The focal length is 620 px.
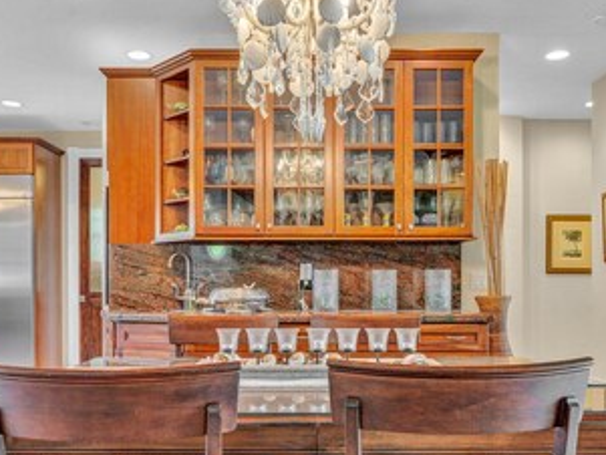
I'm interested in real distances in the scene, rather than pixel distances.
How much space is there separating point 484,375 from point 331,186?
3.02 metres

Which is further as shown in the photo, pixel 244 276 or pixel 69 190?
pixel 69 190

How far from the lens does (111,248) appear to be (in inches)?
181

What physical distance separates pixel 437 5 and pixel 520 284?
3148 mm

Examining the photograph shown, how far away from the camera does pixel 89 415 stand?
1048mm

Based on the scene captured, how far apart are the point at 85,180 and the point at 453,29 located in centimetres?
413

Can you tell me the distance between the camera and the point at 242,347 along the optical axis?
2586mm

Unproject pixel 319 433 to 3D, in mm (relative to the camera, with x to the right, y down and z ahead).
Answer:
(37, 463, 1350)

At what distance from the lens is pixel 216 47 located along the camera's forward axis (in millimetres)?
4287

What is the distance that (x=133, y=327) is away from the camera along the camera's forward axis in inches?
152

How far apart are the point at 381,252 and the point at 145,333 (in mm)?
1662

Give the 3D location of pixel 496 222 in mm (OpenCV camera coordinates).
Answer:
(1232, -21, 3933)

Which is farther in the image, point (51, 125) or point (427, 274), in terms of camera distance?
point (51, 125)

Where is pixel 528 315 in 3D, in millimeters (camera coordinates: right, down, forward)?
(2171, 853, 5853)

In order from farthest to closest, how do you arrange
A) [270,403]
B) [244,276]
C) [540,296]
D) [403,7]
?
[540,296], [244,276], [403,7], [270,403]

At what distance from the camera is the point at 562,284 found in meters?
5.90

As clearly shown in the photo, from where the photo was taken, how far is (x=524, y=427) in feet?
3.50

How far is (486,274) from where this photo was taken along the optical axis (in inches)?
162

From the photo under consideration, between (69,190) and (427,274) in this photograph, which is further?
(69,190)

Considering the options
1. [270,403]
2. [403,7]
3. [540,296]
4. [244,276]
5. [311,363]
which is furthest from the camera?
[540,296]

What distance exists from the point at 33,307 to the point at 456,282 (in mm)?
3925

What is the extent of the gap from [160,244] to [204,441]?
3553 millimetres

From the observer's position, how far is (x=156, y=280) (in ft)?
15.1
